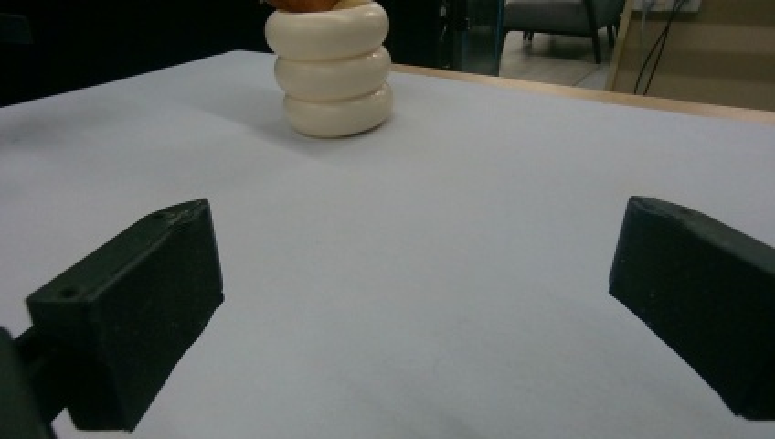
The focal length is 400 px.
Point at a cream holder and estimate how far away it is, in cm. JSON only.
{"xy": [331, 64], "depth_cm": 31.4}
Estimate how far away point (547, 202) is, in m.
0.246
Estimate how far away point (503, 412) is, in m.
0.140
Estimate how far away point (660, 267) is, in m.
0.078
